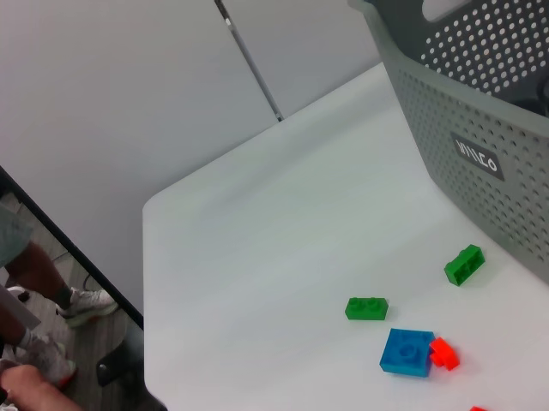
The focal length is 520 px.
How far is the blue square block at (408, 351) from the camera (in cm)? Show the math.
Actual size ≈ 3.1 cm
Edges: (384, 348), (428, 354)
Apparent size = sqrt((428 - 384)^2 + (354 - 348)^2) = 44 px
Distance = focal length * actual size / apparent size = 520 * 3.1 / 44 = 36.6 cm
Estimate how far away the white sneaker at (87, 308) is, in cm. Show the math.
Actual size ≈ 12.0 cm
Edges: (80, 290), (91, 319)
Apparent size = sqrt((91 - 80)^2 + (319 - 290)^2) = 31 px
Distance = focal length * actual size / apparent size = 520 * 12.0 / 31 = 201.3 cm
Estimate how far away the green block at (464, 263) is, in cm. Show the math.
Actual size ≈ 3.4 cm
Edges: (448, 279), (480, 248)
Apparent size = sqrt((480 - 448)^2 + (279 - 248)^2) = 45 px
Distance = focal length * actual size / apparent size = 520 * 3.4 / 45 = 39.3 cm
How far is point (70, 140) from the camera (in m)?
0.744
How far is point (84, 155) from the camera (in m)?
0.760
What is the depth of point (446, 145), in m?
0.387
